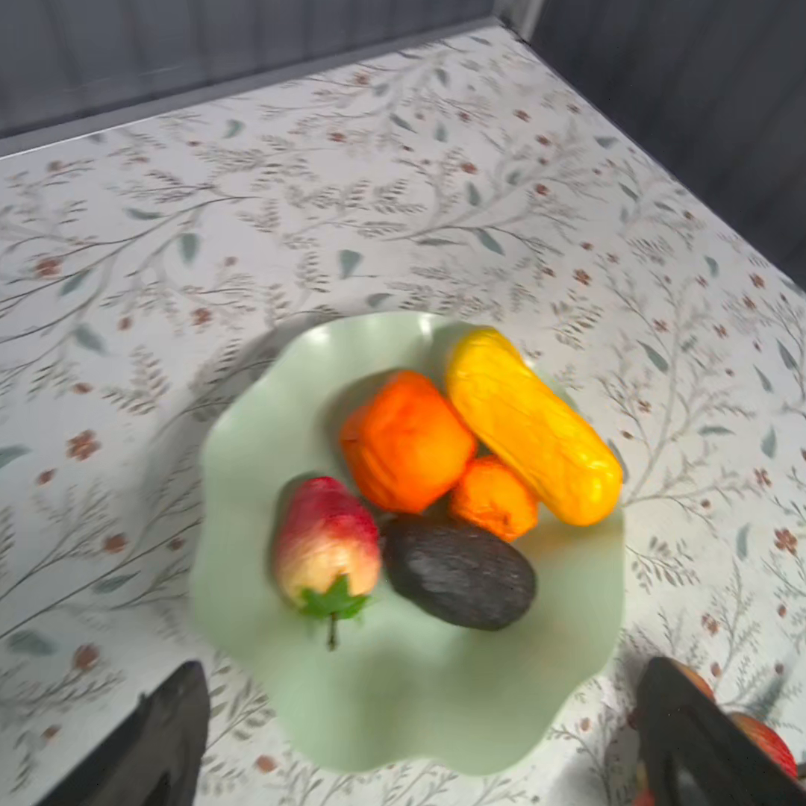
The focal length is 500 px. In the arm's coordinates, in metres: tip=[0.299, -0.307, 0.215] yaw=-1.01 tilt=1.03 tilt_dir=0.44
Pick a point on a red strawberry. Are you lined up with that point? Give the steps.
Red strawberry: at (325, 551)
Spot straight below the gripper: (353, 713)
Offset right in the picture ≈ -0.018 m
Offset up in the picture ≈ 0.063 m
Picture right, in the arm's axes = (cos(yaw), sin(yaw)) = (cos(-1.01), sin(-1.01)) = (0.532, -0.847)
Picture up, in the arm's axes = (-sin(yaw), cos(yaw)) = (0.847, 0.532)
Move = offset right × picture right + offset up × picture up = -0.018 × (0.532, -0.847) + 0.063 × (0.847, 0.532) = (0.044, 0.049) m
New position = tip + move = (0.299, -0.307) + (0.044, 0.049) = (0.343, -0.258) m
Length of the move = √(0.044² + 0.049²) = 0.066 m
Lined up (within 0.02 m)? 0.066 ≥ 0.02, so no
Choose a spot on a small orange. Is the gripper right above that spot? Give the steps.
Small orange: at (493, 501)
Spot straight below the gripper: (353, 713)
Offset right in the picture ≈ 0.072 m
Offset up in the picture ≈ 0.095 m
Picture right, in the arm's axes = (cos(yaw), sin(yaw)) = (cos(-1.01), sin(-1.01)) = (0.532, -0.847)
Picture up, in the arm's axes = (-sin(yaw), cos(yaw)) = (0.847, 0.532)
Move = offset right × picture right + offset up × picture up = 0.072 × (0.532, -0.847) + 0.095 × (0.847, 0.532) = (0.119, -0.010) m
New position = tip + move = (0.299, -0.307) + (0.119, -0.010) = (0.418, -0.317) m
Length of the move = √(0.119² + (-0.010)²) = 0.119 m
Lined up (within 0.02 m)? 0.119 ≥ 0.02, so no
